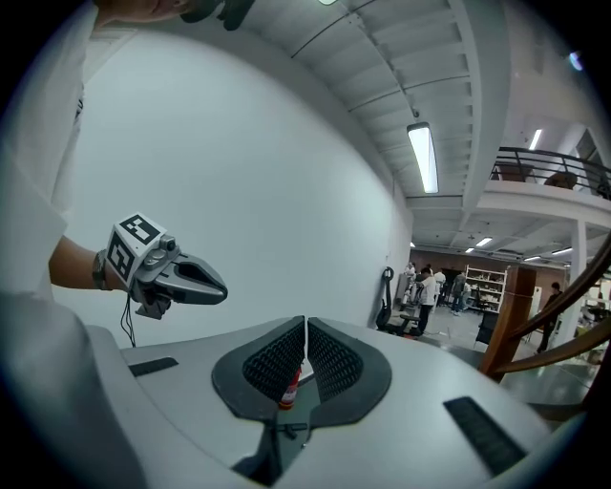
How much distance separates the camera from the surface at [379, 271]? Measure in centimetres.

180.5 centimetres

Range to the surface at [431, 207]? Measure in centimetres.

230.7 centimetres

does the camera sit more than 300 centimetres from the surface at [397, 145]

No

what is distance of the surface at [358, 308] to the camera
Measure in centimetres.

150.3 centimetres

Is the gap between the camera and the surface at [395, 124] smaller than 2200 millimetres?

Yes

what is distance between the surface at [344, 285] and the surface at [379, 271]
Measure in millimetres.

866 millimetres

